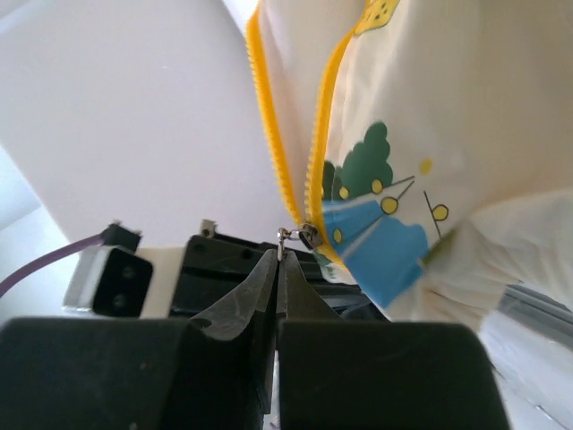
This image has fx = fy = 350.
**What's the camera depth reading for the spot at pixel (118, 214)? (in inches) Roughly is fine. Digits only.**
30

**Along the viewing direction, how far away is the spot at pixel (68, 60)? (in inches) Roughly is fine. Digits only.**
28

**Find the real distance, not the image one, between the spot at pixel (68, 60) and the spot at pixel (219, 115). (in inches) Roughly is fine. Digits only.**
13

